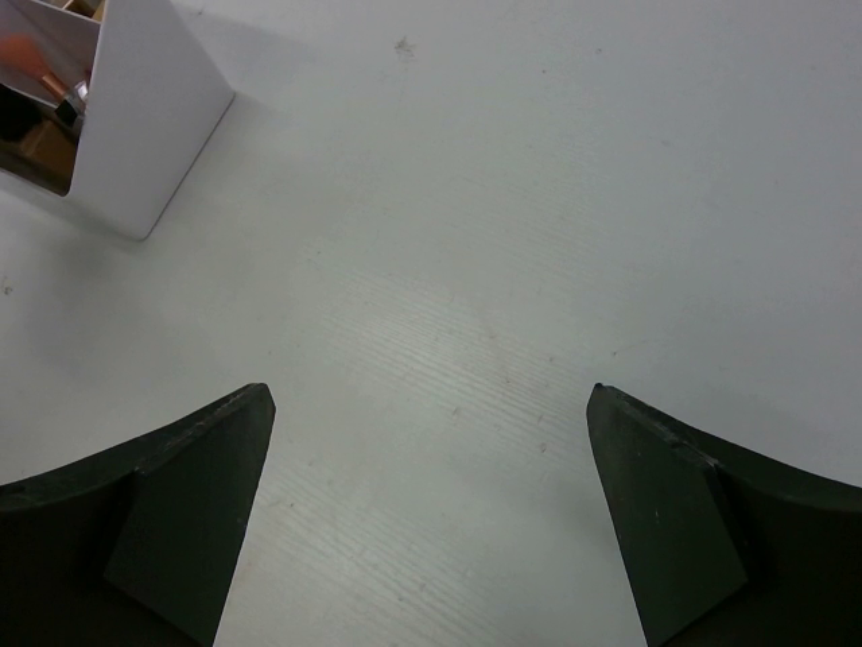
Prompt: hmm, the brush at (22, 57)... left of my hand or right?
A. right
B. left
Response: B

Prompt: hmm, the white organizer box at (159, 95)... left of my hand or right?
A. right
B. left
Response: B

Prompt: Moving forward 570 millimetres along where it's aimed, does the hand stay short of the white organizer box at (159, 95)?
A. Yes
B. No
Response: B

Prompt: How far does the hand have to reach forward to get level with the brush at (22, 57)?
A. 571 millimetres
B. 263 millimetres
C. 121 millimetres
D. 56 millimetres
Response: B

